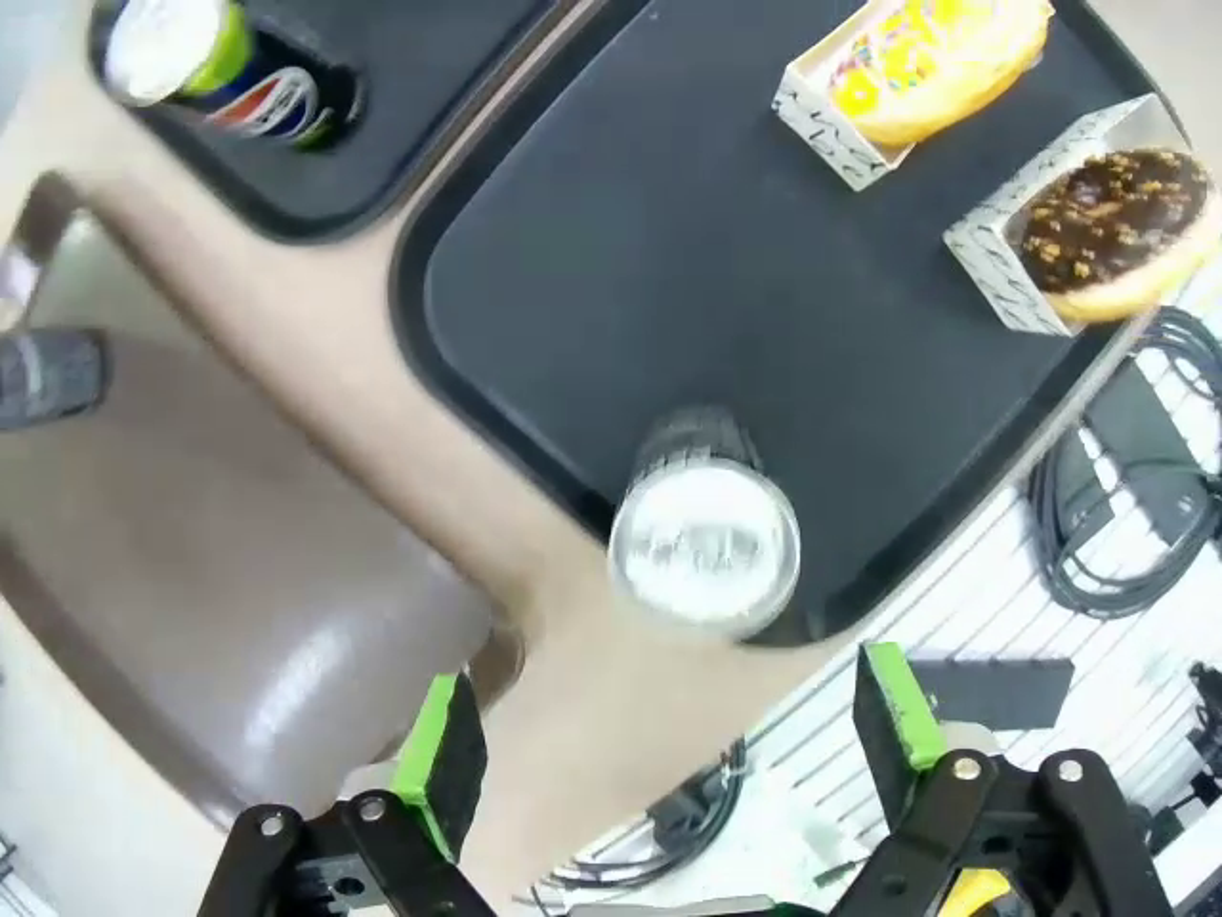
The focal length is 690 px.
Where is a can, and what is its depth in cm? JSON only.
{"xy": [707, 539], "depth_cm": 18.5}
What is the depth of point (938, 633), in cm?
47.2
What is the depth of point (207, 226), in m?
0.28
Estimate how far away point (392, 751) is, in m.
0.36
